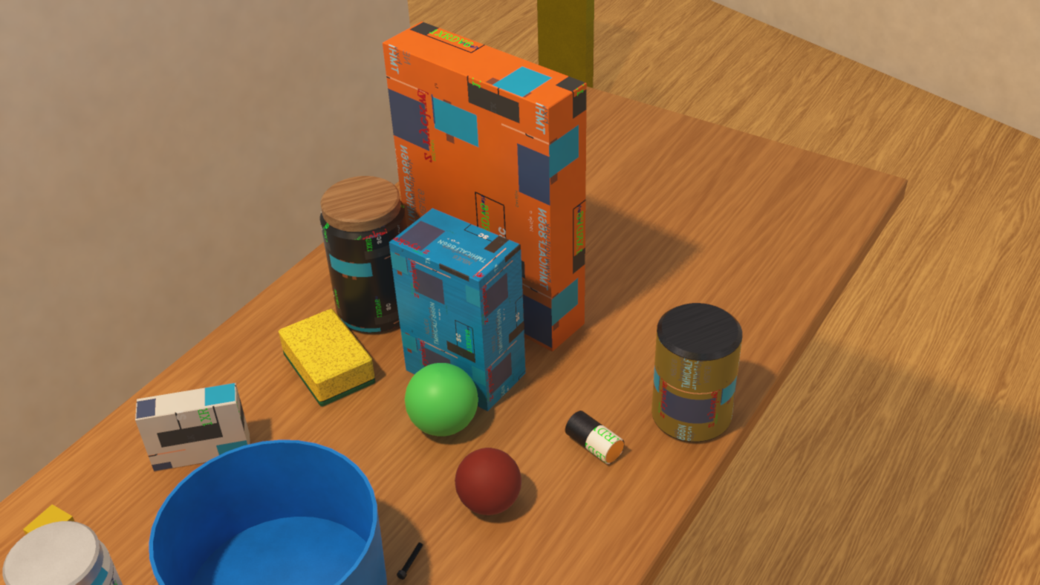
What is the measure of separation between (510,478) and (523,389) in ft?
0.51

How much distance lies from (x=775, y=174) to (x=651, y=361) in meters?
0.36

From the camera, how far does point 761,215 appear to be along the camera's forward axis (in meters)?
1.28

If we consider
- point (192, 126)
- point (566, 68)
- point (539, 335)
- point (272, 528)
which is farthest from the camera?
point (566, 68)

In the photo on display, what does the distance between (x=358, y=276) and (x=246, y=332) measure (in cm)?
14.9

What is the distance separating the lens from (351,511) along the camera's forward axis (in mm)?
936

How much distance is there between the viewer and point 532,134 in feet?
3.19

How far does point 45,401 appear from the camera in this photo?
4.258 ft

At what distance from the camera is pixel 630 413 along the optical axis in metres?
1.05

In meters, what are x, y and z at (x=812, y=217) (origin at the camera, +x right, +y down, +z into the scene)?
(0.331, -0.085, 1.277)

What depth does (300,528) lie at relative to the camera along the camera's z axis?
0.96m

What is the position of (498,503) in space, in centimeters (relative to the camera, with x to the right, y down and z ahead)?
(-1.8, 17.6, 93.7)

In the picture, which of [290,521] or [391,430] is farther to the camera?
[391,430]

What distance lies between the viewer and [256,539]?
3.116 ft

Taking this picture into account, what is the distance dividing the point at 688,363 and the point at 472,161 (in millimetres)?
274

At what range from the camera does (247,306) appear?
46.78 inches

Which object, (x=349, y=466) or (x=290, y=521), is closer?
(x=349, y=466)

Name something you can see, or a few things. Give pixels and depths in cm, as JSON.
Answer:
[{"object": "ball", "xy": [488, 481], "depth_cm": 93.1}, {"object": "box", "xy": [496, 159], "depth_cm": 102.0}]
